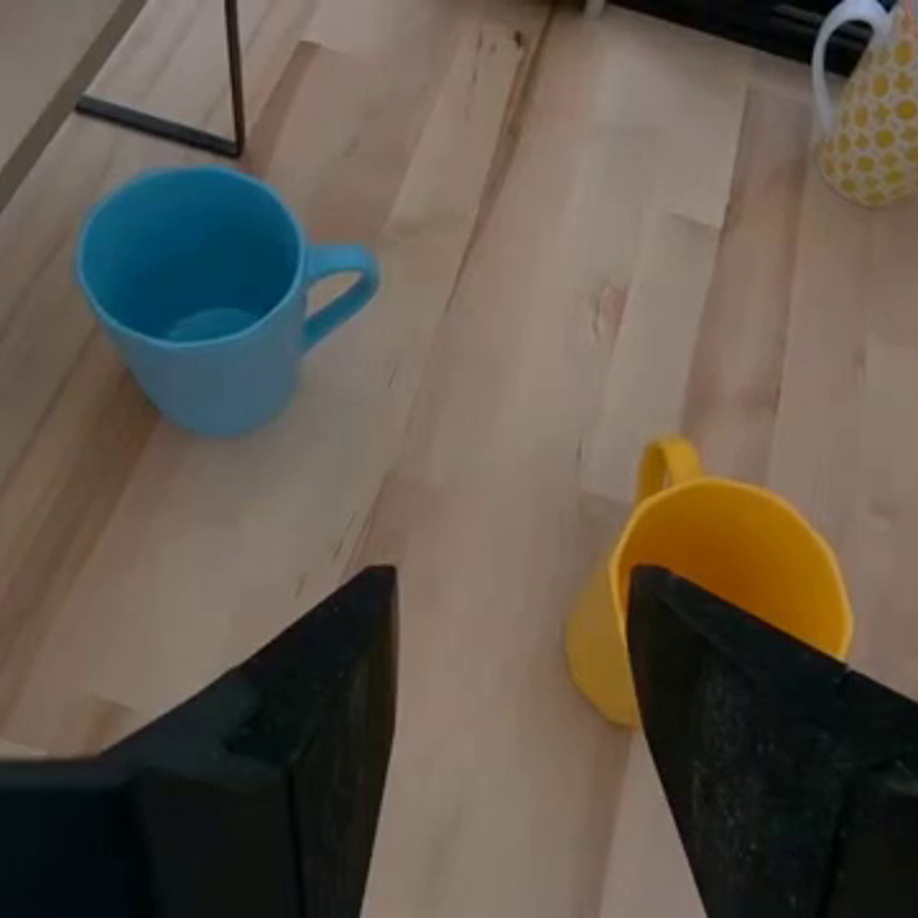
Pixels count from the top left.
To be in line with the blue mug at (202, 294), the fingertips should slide 129 mm to the left.
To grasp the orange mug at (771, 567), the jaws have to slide right.
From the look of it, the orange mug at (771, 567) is 323 mm from the camera.
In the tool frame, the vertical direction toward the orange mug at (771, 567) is down.
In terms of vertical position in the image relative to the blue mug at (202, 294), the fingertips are further down.
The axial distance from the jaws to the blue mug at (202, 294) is 301 mm.
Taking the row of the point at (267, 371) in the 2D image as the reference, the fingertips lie below it.
